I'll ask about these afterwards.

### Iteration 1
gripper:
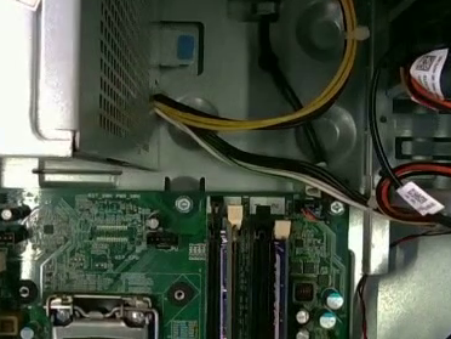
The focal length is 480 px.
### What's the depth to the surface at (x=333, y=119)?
9.6 inches

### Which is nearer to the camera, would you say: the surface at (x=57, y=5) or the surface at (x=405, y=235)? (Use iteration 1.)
the surface at (x=57, y=5)

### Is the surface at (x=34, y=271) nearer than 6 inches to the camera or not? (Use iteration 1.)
no


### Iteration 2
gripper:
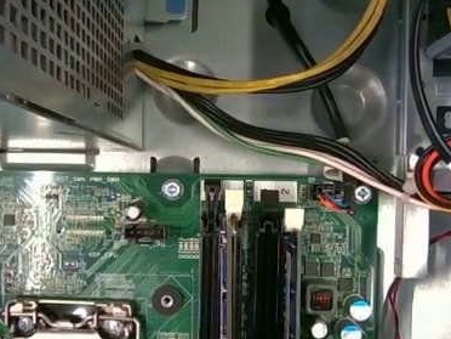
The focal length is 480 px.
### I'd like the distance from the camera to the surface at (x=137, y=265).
7.3 inches


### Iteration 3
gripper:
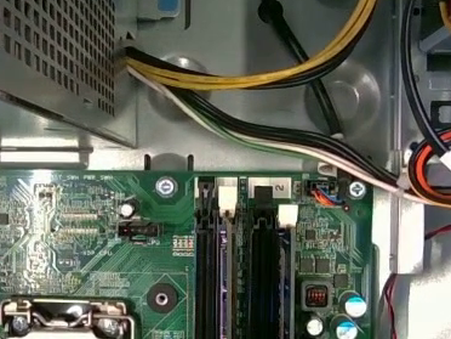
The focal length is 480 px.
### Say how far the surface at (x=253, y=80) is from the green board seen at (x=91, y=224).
3.3 inches

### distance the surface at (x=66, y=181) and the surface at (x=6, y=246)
1.4 inches

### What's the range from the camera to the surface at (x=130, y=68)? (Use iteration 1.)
5.9 inches

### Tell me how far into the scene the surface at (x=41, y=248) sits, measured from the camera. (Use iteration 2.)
7.3 inches

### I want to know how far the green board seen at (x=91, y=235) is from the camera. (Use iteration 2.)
7.3 inches

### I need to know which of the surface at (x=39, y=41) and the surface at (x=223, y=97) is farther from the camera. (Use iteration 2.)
the surface at (x=223, y=97)

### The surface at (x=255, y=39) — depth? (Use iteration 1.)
9.5 inches

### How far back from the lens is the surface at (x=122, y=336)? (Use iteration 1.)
8.6 inches

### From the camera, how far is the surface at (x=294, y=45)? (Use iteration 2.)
7.7 inches

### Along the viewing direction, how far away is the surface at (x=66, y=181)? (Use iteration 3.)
7.3 inches

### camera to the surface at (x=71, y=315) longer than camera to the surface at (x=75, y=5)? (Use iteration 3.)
yes

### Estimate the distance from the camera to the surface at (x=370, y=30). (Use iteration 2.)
5.8 inches

